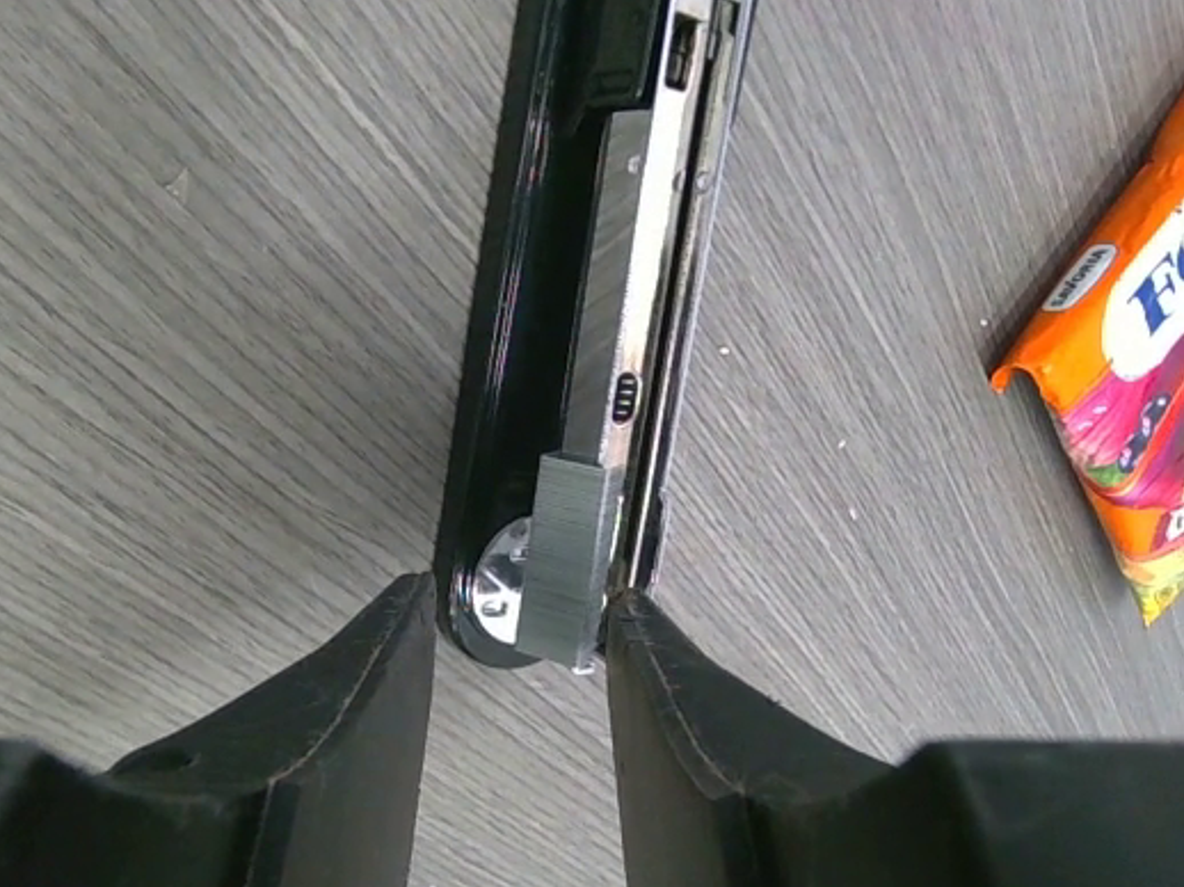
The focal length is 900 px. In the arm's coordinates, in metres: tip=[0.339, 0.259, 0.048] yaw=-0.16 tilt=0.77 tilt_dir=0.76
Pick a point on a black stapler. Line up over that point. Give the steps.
Black stapler: pixel (629, 44)
Spot straight below the gripper: (454, 557)
Error right in the image ≈ 0.024 m
Error up in the image ≈ 0.089 m
Image right, in the arm's axes = (cos(yaw), sin(yaw)) = (cos(-0.16), sin(-0.16)) = (0.987, -0.159)
Image up, in the arm's axes = (-sin(yaw), cos(yaw)) = (0.159, 0.987)
Move = error right × image right + error up × image up = 0.024 × (0.987, -0.159) + 0.089 × (0.159, 0.987) = (0.038, 0.084) m
New position = tip + move = (0.339, 0.259) + (0.038, 0.084) = (0.377, 0.343) m
Distance to move = √(0.038² + 0.084²) = 0.092 m
Lined up before moving (within 0.02 m)? 0.092 ≥ 0.02, so no
